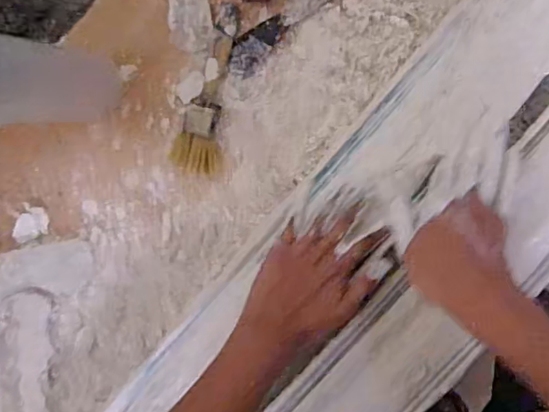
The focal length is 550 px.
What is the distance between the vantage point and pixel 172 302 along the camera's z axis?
0.714 m

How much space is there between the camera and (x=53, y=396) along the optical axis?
77.2 cm

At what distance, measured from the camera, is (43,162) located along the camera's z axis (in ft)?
2.472

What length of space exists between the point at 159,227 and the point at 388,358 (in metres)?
0.311

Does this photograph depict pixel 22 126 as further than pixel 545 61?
Yes

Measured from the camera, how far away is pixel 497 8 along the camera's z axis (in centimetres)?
49.8

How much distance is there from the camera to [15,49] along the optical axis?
713 millimetres

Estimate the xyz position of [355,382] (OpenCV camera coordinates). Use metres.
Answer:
(0.094, 0.186, 0.622)

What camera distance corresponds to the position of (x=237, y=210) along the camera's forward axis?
2.212 feet

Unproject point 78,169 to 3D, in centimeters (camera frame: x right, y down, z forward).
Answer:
(-22.9, -5.2, 74.2)

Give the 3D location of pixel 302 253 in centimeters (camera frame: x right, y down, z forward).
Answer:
(3.2, 4.3, 54.5)

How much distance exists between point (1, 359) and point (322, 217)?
482 mm

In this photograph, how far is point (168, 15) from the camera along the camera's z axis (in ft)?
2.207

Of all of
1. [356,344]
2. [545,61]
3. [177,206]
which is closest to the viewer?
[545,61]

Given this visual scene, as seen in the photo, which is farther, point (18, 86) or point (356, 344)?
point (18, 86)

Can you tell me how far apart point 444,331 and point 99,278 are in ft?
1.382

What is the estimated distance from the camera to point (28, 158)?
2.484 feet

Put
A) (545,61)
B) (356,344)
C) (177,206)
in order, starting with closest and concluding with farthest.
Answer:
(545,61) < (356,344) < (177,206)

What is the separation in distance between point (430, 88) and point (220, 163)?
0.868 feet

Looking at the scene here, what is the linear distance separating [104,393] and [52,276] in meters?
0.153

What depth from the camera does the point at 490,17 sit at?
0.503 m

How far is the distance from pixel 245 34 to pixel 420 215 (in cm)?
31.2
